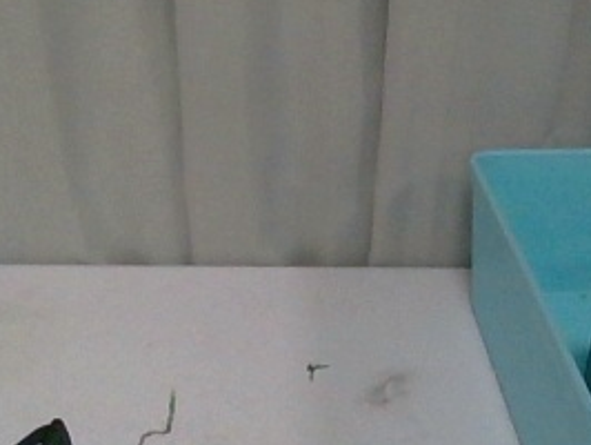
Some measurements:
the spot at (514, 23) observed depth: 50 cm
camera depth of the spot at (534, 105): 54 cm
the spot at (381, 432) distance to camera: 47 cm
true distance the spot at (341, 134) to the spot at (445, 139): 6 cm
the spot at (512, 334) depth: 45 cm
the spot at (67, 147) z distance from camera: 56 cm
